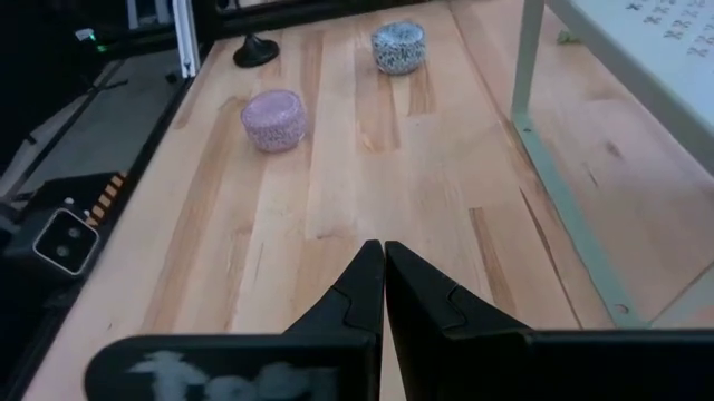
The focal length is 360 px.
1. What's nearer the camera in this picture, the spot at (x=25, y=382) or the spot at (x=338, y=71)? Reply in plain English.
Of the spot at (x=25, y=382) and the spot at (x=338, y=71), nearest the camera position is the spot at (x=25, y=382).
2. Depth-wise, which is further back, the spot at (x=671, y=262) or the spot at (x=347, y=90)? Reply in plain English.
Given the spot at (x=671, y=262) and the spot at (x=347, y=90), the farther one from the lens is the spot at (x=347, y=90).
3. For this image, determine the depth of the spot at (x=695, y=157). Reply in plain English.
From where the picture was taken, the spot at (x=695, y=157) is about 129 millimeters away.
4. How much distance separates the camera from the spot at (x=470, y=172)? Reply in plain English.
The spot at (x=470, y=172) appears at a camera distance of 309 millimeters.
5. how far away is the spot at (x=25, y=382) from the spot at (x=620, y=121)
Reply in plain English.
The direct distance between the spot at (x=620, y=121) and the spot at (x=25, y=382) works out to 508 millimeters.
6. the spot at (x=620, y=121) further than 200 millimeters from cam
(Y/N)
Y
